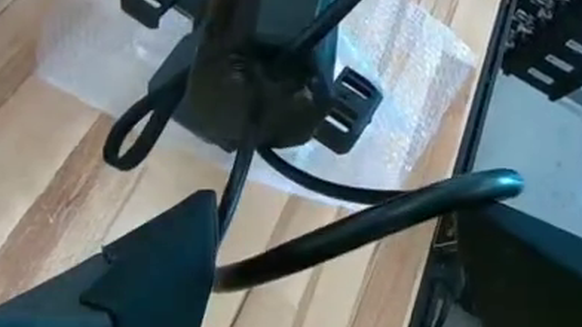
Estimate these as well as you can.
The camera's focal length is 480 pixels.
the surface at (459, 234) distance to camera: 10.5 centimeters.
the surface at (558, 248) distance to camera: 7.6 centimeters.
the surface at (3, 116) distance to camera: 39.0 centimeters.
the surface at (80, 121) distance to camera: 40.5 centimeters.
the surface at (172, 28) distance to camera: 45.7 centimeters.
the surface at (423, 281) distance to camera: 43.5 centimeters.
